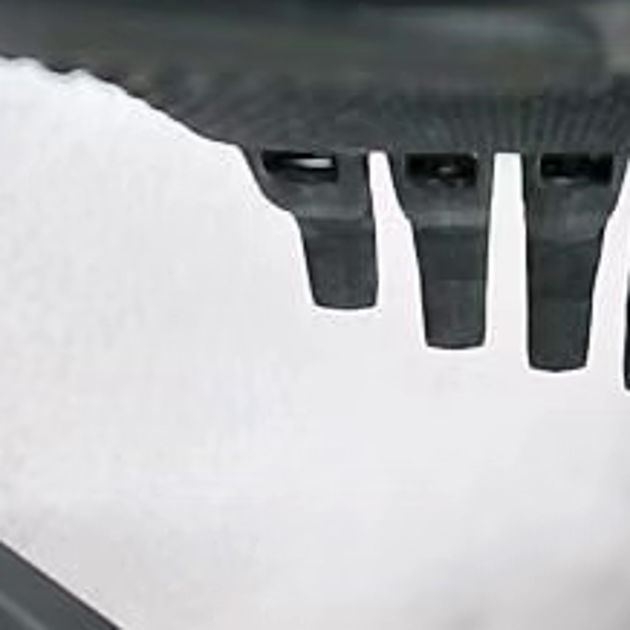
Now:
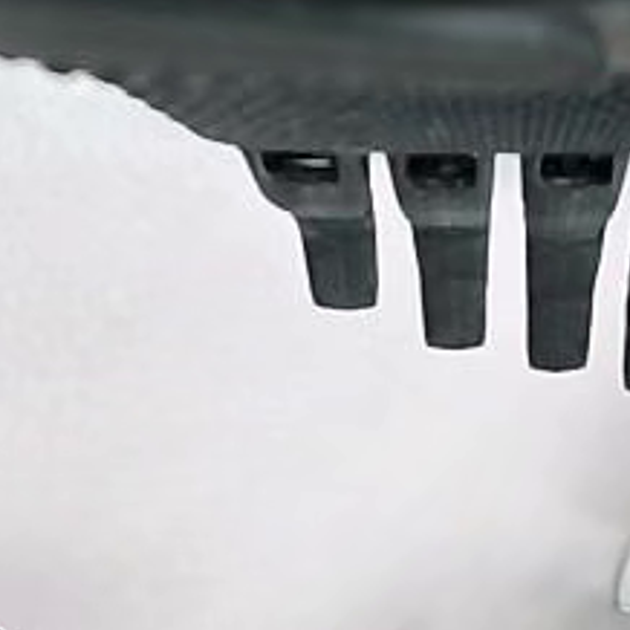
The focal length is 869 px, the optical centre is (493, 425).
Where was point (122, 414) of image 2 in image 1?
[191, 388]
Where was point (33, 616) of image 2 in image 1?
[101, 587]
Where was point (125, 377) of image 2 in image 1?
[194, 350]
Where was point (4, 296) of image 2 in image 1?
[79, 264]
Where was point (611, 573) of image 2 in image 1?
out of view
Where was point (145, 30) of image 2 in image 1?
on the gripper
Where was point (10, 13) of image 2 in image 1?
on the gripper
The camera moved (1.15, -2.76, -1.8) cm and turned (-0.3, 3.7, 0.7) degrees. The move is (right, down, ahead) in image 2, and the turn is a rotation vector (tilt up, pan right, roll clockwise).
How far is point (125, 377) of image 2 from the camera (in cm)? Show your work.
Match in image 1: (194, 350)
Lens distortion: small
Corrected for the turn = (194, 350) rotated by (0.3, -3.7, -0.7) degrees = (129, 348)
Parallax in y = 348 - 377 = -29 px
Pixels from centre = 348 - 425 = -77 px
Depth = (focal length * move down - pixels from centre * move ahead) / parallax = (869 * (-2.76) - (-77) * (-1.8)) / (-29) = (-2398.44 - 138.6) / (-29) = -2537.04 / (-29) = 87.5 cm
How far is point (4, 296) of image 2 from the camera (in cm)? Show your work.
Match in image 1: (79, 264)
Lens distortion: small
Corrected for the turn = (79, 264) rotated by (0.3, -3.7, -0.7) degrees = (5, 259)
Parallax in y = 259 - 296 = -37 px
Pixels from centre = 259 - 425 = -166 px
Depth = (focal length * move down - pixels from centre * move ahead) / parallax = (869 * (-2.76) - (-166) * (-1.8)) / (-37) = (-2398.44 - 298.8) / (-37) = -2697.24 / (-37) = 72.9 cm
